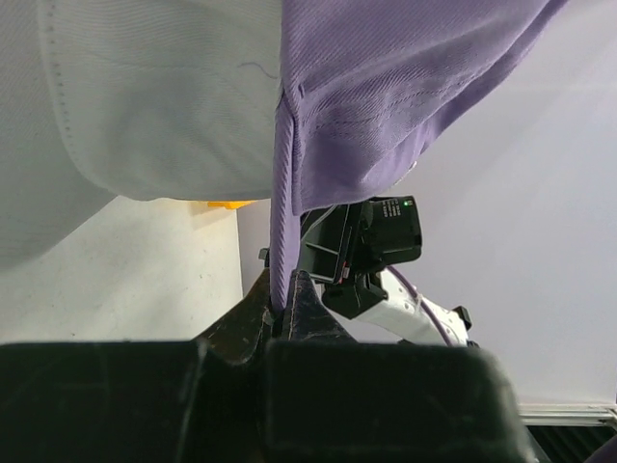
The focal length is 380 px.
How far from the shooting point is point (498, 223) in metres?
0.884

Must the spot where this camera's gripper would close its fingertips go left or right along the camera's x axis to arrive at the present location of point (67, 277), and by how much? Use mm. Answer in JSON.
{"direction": "left", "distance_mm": 179}

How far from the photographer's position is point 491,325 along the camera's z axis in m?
0.938

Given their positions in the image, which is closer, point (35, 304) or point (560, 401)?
point (35, 304)

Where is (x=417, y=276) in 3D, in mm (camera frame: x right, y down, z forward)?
(286, 101, 926)

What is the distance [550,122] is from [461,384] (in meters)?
0.999

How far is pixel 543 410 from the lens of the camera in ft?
3.172

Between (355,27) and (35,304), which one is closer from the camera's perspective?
(355,27)

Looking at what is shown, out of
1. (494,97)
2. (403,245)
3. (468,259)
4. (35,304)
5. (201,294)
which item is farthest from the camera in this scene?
(468,259)

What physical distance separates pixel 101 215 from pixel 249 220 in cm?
57.3

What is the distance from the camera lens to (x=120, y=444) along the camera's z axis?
2.9cm

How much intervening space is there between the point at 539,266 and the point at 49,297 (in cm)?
97.9

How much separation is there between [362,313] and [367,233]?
0.123m

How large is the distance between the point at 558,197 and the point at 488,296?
0.280 meters

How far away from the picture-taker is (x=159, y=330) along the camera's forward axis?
457 mm

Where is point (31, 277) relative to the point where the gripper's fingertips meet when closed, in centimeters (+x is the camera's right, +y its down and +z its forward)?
(-18.2, 1.2, 11.0)

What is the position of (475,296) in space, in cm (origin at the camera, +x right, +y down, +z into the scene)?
(42.9, 15.1, 92.6)

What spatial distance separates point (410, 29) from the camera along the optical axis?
91 millimetres

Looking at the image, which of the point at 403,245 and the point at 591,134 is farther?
the point at 591,134

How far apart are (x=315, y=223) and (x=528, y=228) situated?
790mm

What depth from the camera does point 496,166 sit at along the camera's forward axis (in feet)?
2.815

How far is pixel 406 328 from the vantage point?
0.510 m

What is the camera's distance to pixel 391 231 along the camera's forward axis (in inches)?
15.30

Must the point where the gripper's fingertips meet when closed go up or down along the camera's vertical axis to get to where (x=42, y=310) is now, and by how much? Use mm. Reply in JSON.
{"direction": "down", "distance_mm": 37}

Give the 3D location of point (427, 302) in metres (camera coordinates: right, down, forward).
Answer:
(0.175, 0.093, 0.522)

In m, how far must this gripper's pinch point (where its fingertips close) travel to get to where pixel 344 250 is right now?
0.178

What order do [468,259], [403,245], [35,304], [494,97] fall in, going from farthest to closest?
1. [468,259]
2. [494,97]
3. [403,245]
4. [35,304]
